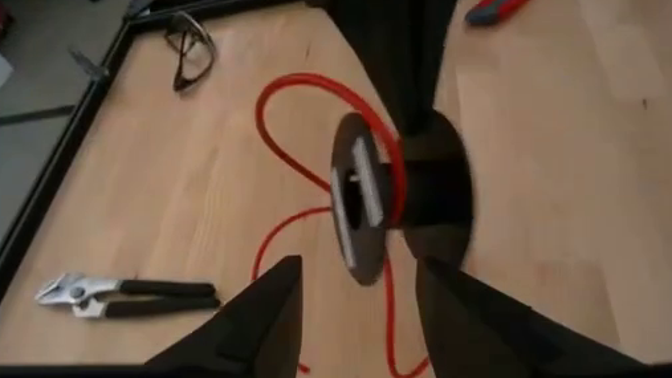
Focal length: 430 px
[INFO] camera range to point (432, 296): 0.096 meters.
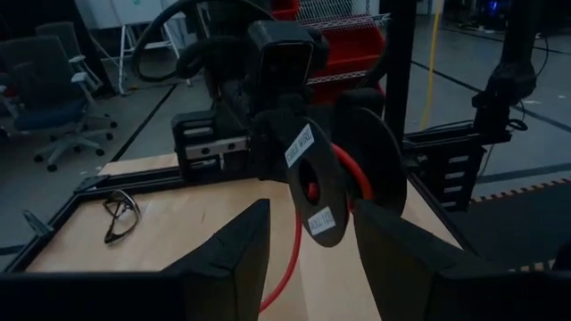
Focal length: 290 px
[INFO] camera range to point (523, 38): 0.569 meters.
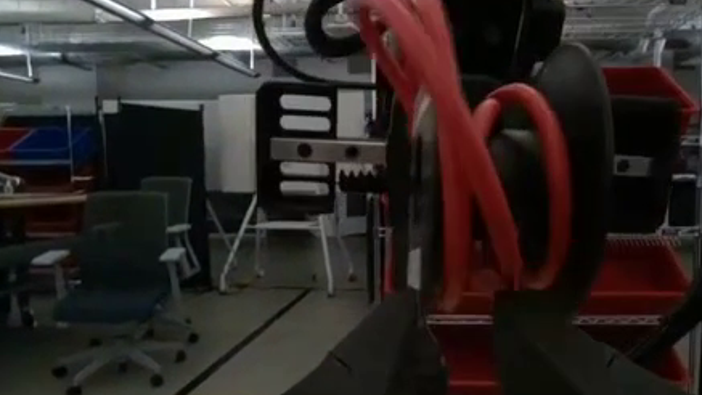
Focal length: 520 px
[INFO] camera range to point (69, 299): 2.950 meters.
